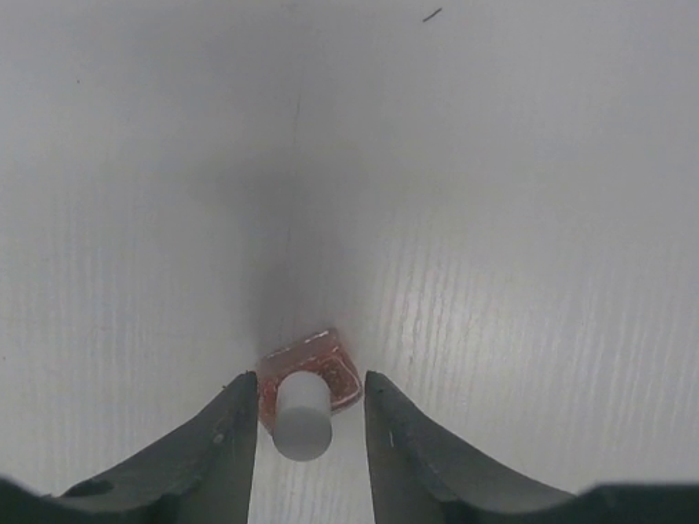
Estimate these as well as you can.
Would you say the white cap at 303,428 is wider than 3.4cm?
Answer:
no
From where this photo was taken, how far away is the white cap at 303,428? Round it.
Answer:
about 15cm
